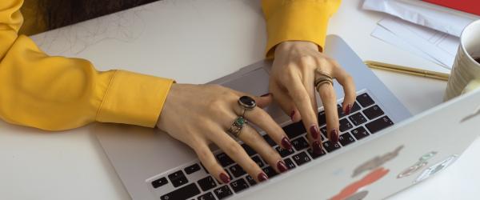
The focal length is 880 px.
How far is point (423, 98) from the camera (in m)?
1.15
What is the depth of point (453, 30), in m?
1.23
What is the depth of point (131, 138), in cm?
109.2
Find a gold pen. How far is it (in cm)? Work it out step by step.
Location: (407, 70)
Edge pixels: (364, 62), (447, 77)
Size in pixels = √((447 - 364)² + (77 - 62)²) = 84 px
Real size ≈ 11.3 cm
Distance = focal length · real size / size in pixels = 880 · 11.3 / 84 = 118.4 cm
